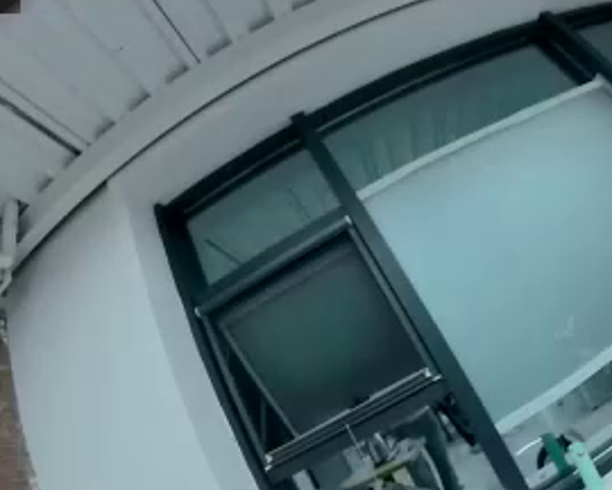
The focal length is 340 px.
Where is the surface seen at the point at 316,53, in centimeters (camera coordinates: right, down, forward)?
(2.2, -84.2, 147.4)

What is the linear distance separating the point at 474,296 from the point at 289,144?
1191 mm

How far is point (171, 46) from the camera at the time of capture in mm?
1493

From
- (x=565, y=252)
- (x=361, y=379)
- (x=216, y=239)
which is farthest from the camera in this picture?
(x=216, y=239)

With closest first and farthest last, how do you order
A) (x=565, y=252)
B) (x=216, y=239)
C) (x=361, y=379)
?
(x=565, y=252)
(x=361, y=379)
(x=216, y=239)

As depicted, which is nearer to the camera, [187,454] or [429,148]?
[187,454]

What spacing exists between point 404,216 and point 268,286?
2.368 feet

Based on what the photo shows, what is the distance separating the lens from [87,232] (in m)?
1.804

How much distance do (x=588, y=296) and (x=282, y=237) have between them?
1.430 meters

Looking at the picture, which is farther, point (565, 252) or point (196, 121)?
point (196, 121)

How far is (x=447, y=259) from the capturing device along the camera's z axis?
1.320 metres

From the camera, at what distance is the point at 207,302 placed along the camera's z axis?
1682 mm

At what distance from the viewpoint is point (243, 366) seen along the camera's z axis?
63.64 inches

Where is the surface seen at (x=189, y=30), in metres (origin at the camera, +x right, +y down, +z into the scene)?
(-0.524, -0.934, 1.435)

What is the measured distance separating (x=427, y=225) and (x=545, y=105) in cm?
80.2

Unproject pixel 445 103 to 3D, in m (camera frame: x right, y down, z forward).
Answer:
(0.640, -0.706, 1.553)

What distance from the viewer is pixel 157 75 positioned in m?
1.593

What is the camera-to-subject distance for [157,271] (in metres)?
1.646

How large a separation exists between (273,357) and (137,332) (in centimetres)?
64.0

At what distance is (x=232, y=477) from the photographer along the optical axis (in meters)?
1.117

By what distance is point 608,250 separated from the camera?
1.056 meters

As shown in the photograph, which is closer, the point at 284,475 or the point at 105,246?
the point at 284,475

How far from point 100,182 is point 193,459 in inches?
57.94
